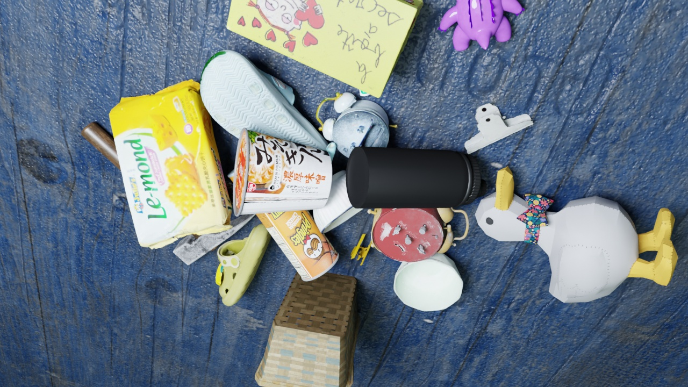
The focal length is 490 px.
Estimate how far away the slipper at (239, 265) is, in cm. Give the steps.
Edges: (261, 224), (225, 305)
Actual size parallel to the image plane ~ 16.2 cm
Size in pixels = sqrt((261 - 225)**2 + (305 - 224)**2) = 89 px
Distance from the camera = focal length * actual size / size in pixels = 490 * 16.2 / 89 = 89.2 cm
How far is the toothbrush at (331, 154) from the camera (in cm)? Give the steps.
Edges: (332, 142), (323, 206)
Actual size parallel to the image plane ~ 10.3 cm
Size in pixels = sqrt((332 - 323)**2 + (206 - 142)**2) = 65 px
Distance from the camera = focal length * actual size / size in pixels = 490 * 10.3 / 65 = 77.6 cm
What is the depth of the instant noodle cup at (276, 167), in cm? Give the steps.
Edges: (233, 172), (332, 172)
Actual size parallel to the image plane ~ 14.0 cm
Size in pixels = 332 - 233 = 99 px
Distance from the camera = focal length * actual size / size in pixels = 490 * 14.0 / 99 = 69.3 cm
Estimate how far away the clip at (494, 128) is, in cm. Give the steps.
Edges: (464, 146), (529, 116)
Actual size parallel to the image plane ~ 10.5 cm
Size in pixels = sqrt((529 - 464)**2 + (146 - 116)**2) = 72 px
Distance from the camera = focal length * actual size / size in pixels = 490 * 10.5 / 72 = 71.5 cm
